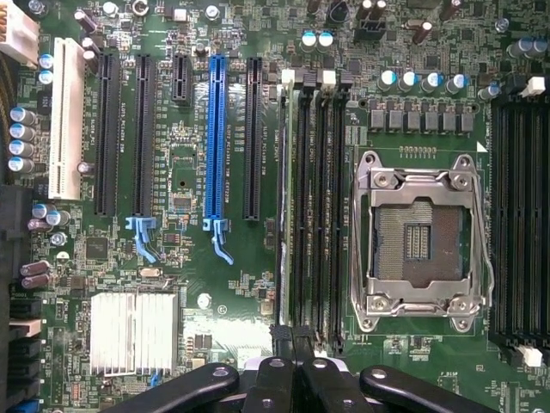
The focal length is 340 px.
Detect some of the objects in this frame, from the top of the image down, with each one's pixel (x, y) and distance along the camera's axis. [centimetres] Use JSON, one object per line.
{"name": "cylindrical capacitor", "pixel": [82, 19], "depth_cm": 18.3}
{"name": "cylindrical capacitor", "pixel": [423, 31], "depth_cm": 18.9}
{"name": "cylindrical capacitor", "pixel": [308, 39], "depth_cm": 18.9}
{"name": "cylindrical capacitor", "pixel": [522, 46], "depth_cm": 19.3}
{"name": "black PCIe slot", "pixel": [145, 66], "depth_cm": 18.6}
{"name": "black PCIe slot", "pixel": [108, 75], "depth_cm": 18.5}
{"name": "cylindrical capacitor", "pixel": [388, 78], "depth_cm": 19.1}
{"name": "white PCI slot", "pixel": [69, 80], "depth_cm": 18.0}
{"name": "cylindrical capacitor", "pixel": [456, 83], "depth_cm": 19.2}
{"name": "black PCIe slot", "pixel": [253, 90], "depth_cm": 19.2}
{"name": "cylindrical capacitor", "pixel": [20, 114], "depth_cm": 18.4}
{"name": "cylindrical capacitor", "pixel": [17, 131], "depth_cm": 18.4}
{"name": "cylindrical capacitor", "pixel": [17, 147], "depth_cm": 18.4}
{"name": "cylindrical capacitor", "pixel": [15, 163], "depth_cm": 18.3}
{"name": "cylindrical capacitor", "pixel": [39, 211], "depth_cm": 18.4}
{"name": "cylindrical capacitor", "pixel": [59, 218], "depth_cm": 18.4}
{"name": "blue PCIe slot", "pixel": [214, 221], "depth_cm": 18.3}
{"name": "cylindrical capacitor", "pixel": [42, 266], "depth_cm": 18.7}
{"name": "cylindrical capacitor", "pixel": [42, 280], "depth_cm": 18.6}

